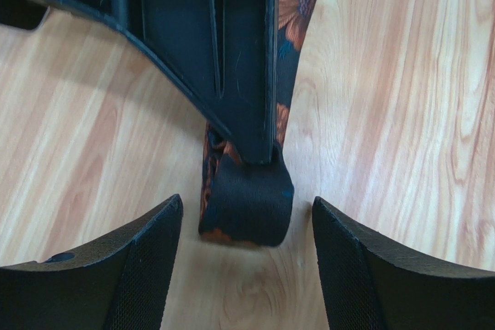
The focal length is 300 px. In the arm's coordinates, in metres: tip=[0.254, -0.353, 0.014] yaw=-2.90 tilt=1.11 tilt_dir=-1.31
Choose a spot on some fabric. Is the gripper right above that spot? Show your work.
Fabric: pixel (246, 190)
Going straight down, the gripper lands at: (246, 205)
Offset right in the picture ~ 0.000 m
Offset up in the picture ~ 0.004 m
Picture right, in the arm's axes = (cos(yaw), sin(yaw)) = (cos(-2.90), sin(-2.90)) = (-0.971, -0.239)
Picture up, in the arm's axes = (-sin(yaw), cos(yaw)) = (0.239, -0.971)
Move = offset right * picture right + offset up * picture up = 0.000 * (-0.971, -0.239) + 0.004 * (0.239, -0.971) = (0.001, -0.004) m
New position = tip + move = (0.254, -0.353) + (0.001, -0.004) = (0.255, -0.357) m
Distance to move = sqrt(0.001**2 + (-0.004)**2) = 0.004 m
Lined up (within 0.02 m)? 0.004 < 0.02, so yes
